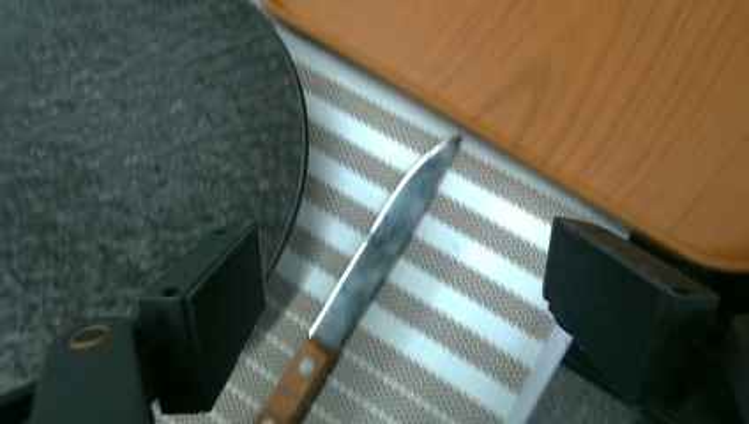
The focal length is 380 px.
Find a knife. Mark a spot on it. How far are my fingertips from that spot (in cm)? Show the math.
Where the fingertips would meet: at (407, 237), depth ≈ 11.4 cm
Knife: at (375, 265), depth ≈ 16.6 cm
Forward = object depth - fingertip depth = 16.6 - 11.4 = 5.2 cm
Right of the fingertips ≈ -0.9 cm
Down from the fingertips ≈ 1.6 cm
Distance = √(forward² + right² + down²) = √(5.2² + (-0.9)² + 1.6²) = 5.5 cm
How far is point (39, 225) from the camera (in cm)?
18.2
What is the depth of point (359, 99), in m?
0.187
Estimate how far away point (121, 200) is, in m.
0.183
